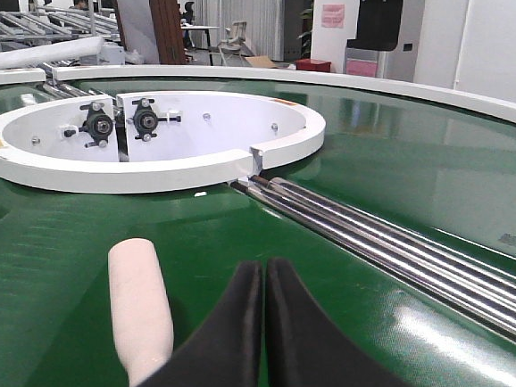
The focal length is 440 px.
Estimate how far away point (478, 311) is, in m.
0.395
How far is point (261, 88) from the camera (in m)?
1.511
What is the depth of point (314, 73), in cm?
161.6
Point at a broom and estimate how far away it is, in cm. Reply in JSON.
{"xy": [140, 308], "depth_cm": 30.0}
